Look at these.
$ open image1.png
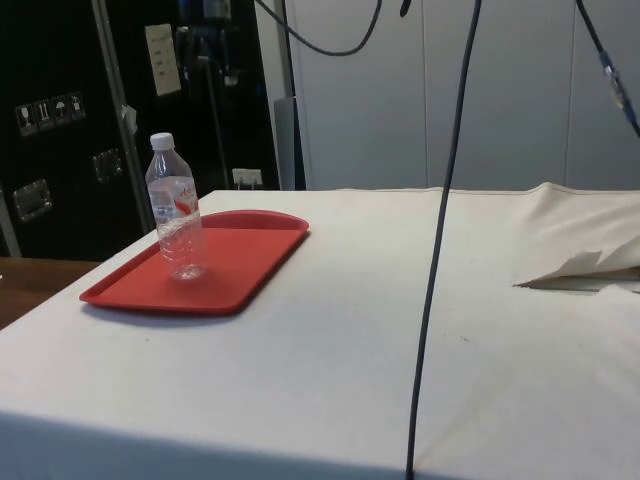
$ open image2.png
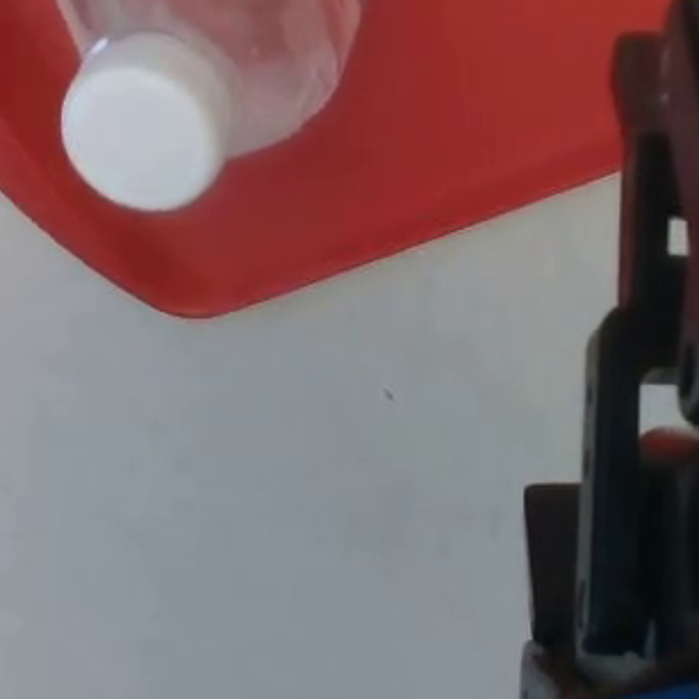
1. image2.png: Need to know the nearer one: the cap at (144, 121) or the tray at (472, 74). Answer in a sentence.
Out of the cap at (144, 121) and the tray at (472, 74), closest to the camera is the cap.
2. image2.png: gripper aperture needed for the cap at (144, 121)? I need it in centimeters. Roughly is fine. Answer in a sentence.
In reality, the cap at (144, 121) is 3 centimetres wide.
